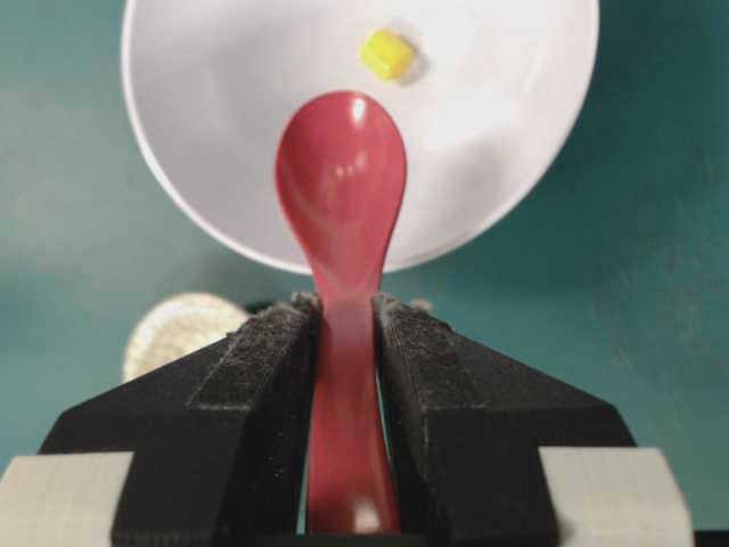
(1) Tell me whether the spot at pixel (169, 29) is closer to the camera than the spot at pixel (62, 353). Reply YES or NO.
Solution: YES
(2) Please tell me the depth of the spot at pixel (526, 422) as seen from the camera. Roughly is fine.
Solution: roughly 9cm
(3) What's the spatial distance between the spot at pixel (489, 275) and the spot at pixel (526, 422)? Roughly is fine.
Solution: roughly 20cm
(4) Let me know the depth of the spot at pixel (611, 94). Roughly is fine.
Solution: roughly 28cm
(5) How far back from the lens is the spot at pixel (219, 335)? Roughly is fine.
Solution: roughly 28cm
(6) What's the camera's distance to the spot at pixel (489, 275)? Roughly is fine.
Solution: roughly 28cm
